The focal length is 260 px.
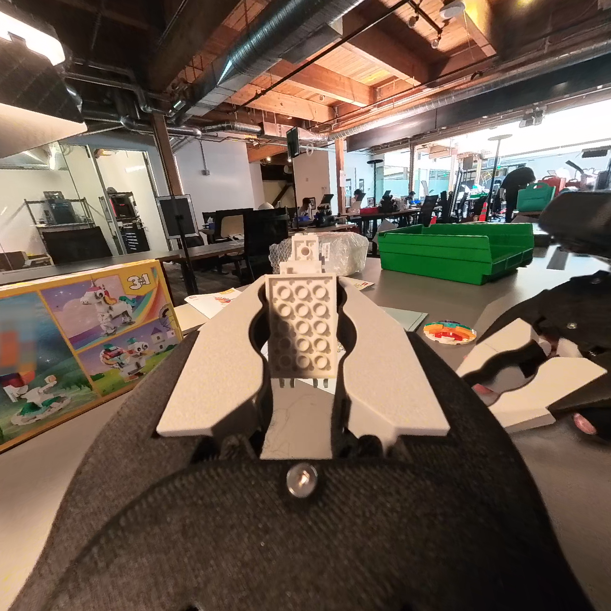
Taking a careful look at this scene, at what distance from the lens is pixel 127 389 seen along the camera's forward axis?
0.990 ft

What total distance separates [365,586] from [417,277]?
25.77 inches

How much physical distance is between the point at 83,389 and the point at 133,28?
17.008 ft

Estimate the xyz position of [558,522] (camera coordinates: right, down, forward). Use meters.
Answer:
(0.147, 0.126, 0.149)

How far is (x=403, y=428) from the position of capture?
63 mm

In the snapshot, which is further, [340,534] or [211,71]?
[211,71]

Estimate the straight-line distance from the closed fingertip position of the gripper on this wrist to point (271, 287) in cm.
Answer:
3.9

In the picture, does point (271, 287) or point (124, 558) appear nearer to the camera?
point (124, 558)

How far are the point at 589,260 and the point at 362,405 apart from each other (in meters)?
1.40

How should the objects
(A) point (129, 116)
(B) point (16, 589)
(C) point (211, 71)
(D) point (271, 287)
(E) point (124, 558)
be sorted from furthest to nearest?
(A) point (129, 116) > (C) point (211, 71) > (B) point (16, 589) > (D) point (271, 287) > (E) point (124, 558)

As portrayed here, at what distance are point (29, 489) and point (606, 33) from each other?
21.929 feet

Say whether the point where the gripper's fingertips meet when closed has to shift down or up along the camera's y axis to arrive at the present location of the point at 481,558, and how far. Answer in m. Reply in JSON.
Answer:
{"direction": "down", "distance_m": 0.056}

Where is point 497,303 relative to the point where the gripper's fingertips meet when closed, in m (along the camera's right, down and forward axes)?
(0.334, 0.011, 0.293)

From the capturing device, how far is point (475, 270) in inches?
20.68

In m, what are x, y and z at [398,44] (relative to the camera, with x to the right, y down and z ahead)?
(1.556, -4.380, 4.300)

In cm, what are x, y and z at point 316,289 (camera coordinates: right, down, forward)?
(0.5, -0.7, 11.6)

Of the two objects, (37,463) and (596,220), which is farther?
(37,463)

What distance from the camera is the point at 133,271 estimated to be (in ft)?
0.94

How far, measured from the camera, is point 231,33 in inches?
133.37

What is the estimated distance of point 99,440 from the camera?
0.06 meters

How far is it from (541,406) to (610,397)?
3.3 centimetres

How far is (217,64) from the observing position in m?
3.22

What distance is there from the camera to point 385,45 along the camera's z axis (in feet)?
13.47

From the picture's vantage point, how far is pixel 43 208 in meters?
4.49

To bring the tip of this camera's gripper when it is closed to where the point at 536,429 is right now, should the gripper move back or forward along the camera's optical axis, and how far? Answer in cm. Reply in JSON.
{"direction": "forward", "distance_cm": 5.5}

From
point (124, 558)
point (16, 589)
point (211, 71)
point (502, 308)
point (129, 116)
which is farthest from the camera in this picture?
point (129, 116)

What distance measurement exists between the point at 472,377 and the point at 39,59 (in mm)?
589
